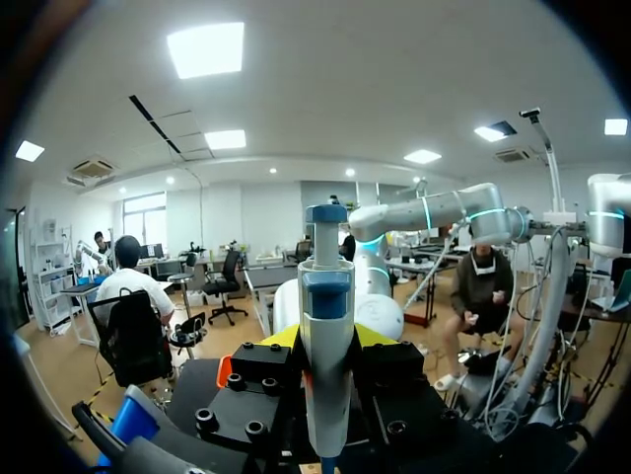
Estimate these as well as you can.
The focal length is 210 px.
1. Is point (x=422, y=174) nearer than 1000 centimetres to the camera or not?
yes
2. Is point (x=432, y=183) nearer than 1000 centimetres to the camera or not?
yes
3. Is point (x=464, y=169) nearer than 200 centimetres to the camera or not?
no
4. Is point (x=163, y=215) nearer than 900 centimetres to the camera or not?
yes
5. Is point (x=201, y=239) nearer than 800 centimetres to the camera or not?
yes
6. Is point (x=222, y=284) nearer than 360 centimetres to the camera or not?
yes
